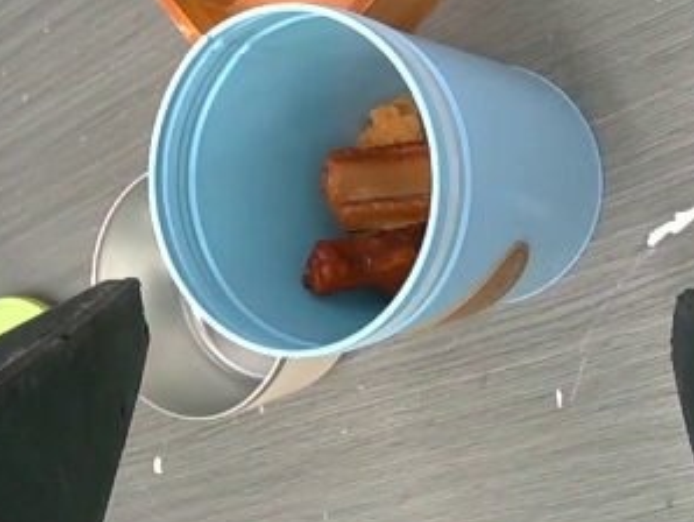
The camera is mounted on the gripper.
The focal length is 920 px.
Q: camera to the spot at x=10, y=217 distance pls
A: ~565 millimetres
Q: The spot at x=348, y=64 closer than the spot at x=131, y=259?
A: yes
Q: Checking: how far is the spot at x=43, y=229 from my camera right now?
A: ~551 millimetres
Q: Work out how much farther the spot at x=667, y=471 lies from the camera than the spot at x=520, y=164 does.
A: ~77 millimetres
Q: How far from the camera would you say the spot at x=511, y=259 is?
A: ~302 millimetres
